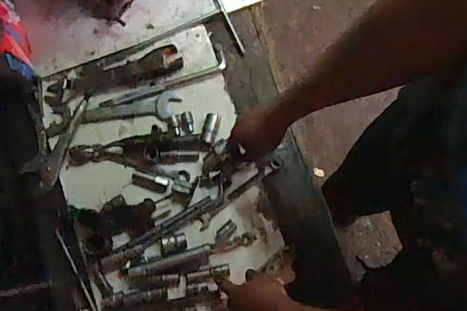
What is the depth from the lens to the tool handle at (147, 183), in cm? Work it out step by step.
Opposite edges: (131, 177), (166, 191)
Real size across the view ≈ 7.0 cm
Size in the image = √((166 − 131)² + (191 − 177)²) = 38 px
Focal length ≈ 420 px
Distance from the camera = focal length × real size / size in the image = 420 × 7.0 / 38 = 77.4 cm
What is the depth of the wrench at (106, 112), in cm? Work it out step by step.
Opposite edges: (48, 126), (182, 101)
Real size across the view ≈ 26.4 cm
Size in the image = √((182 − 48)² + (126 − 101)²) = 136 px
Distance from the camera = focal length × real size / size in the image = 420 × 26.4 / 136 = 81.5 cm
